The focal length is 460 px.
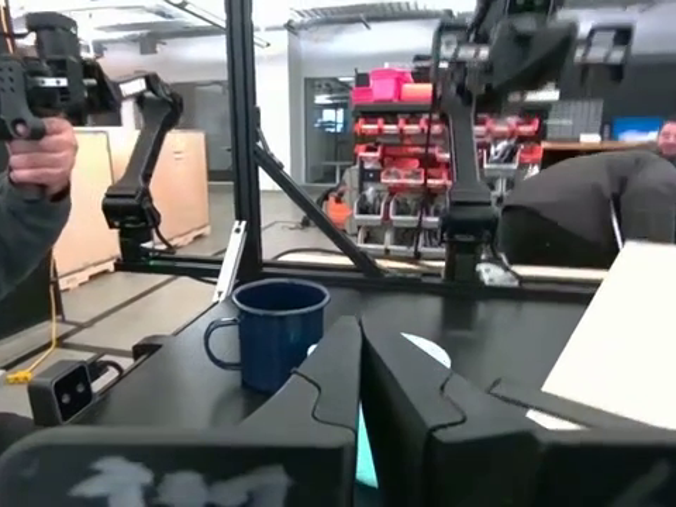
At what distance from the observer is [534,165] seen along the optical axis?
1972 millimetres

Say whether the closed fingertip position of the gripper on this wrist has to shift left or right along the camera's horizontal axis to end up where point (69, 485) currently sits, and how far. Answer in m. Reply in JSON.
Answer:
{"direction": "left", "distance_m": 0.025}

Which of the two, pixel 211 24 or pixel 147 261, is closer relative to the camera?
pixel 147 261

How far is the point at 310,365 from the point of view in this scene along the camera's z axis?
0.076 meters

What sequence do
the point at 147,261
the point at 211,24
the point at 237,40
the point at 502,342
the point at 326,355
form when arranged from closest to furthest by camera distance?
the point at 326,355, the point at 502,342, the point at 237,40, the point at 147,261, the point at 211,24

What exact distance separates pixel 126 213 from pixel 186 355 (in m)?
0.402

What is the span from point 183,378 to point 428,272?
443 millimetres

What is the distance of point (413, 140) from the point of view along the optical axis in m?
2.132

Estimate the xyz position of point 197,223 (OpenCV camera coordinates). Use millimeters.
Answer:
(-1152, -247, 3659)

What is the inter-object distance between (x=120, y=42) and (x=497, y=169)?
13.739ft

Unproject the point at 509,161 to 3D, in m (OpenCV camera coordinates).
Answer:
(0.725, -0.393, 1.973)

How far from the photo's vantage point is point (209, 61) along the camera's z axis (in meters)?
4.467

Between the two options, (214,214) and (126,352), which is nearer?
(126,352)

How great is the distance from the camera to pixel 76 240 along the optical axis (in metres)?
2.940

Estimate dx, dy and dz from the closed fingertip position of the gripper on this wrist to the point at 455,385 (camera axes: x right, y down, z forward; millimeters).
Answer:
(13, 1, -40)

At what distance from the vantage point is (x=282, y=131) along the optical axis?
4.678 metres

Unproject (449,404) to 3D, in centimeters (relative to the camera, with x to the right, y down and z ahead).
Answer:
(1.5, 2.1, 6.3)

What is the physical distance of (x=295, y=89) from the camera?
4.614 m

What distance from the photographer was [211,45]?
4447mm

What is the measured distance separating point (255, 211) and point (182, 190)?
118.61 inches

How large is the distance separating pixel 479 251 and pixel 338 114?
4.182 m

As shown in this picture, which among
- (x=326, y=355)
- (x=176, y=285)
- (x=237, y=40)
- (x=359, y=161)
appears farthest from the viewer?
(x=176, y=285)

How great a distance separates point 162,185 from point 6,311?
1.394 m

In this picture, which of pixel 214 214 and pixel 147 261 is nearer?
pixel 147 261

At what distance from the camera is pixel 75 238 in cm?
292.7

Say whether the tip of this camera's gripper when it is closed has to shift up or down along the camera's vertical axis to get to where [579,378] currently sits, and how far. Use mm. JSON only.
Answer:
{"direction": "down", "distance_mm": 38}

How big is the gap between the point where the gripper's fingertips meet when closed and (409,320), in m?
0.518
